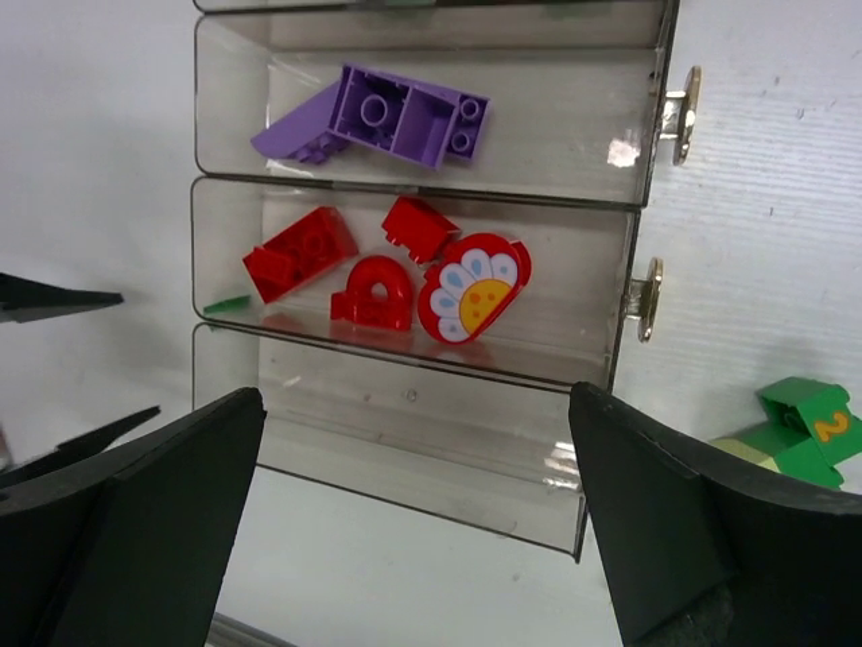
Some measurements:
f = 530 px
For someone being photographed and looking back at this camera, is the green brick at (798, 411) on their left or right?
[A] right
[B] left
[B]
If the image is split into two equal columns numbered 0 and 1 from the left, which holds the green brick at (798, 411), column 1 or column 0?
[A] column 1
[B] column 0
[A]
